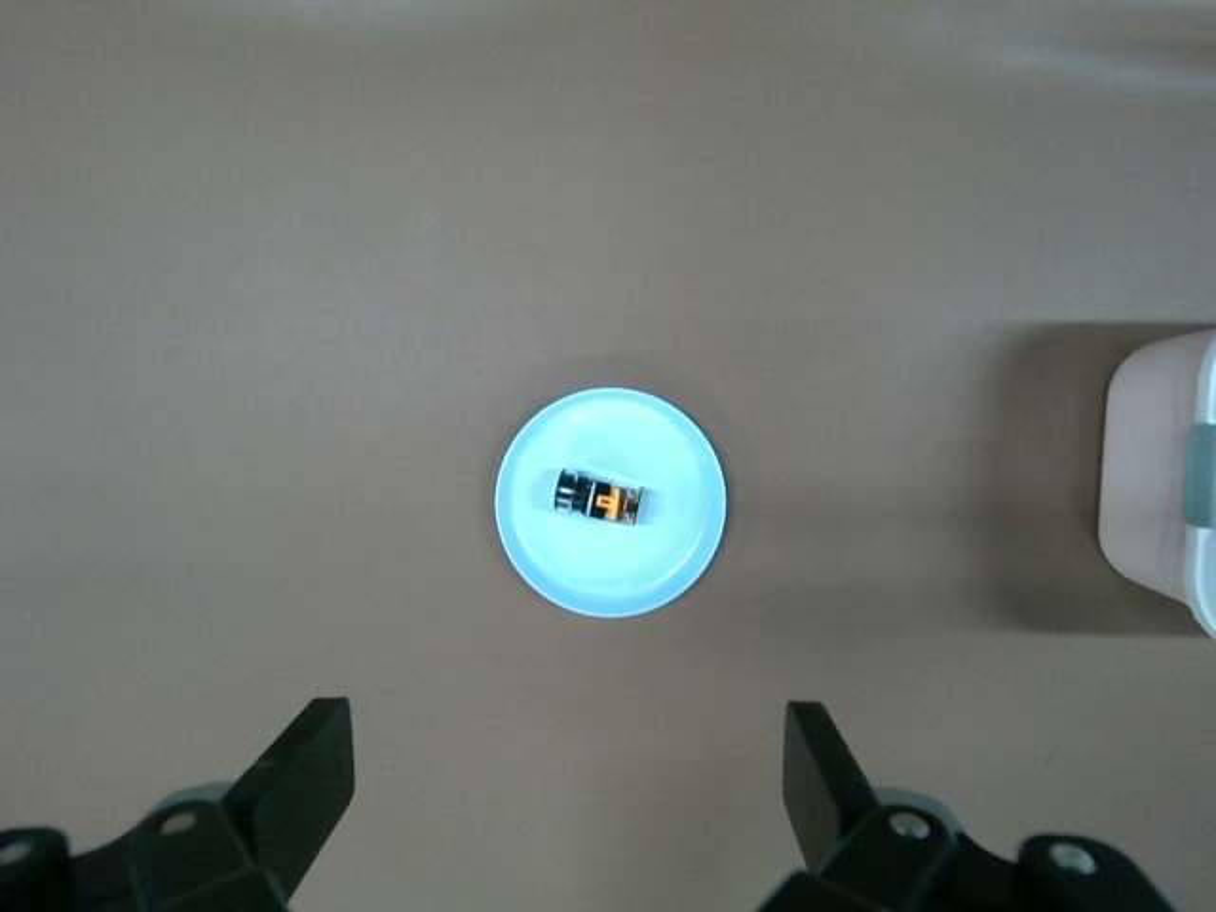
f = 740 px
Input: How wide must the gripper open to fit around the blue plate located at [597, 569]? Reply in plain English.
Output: Around 7.3 inches, I'd say.
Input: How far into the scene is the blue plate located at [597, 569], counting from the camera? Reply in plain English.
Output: 24.2 inches, roughly.
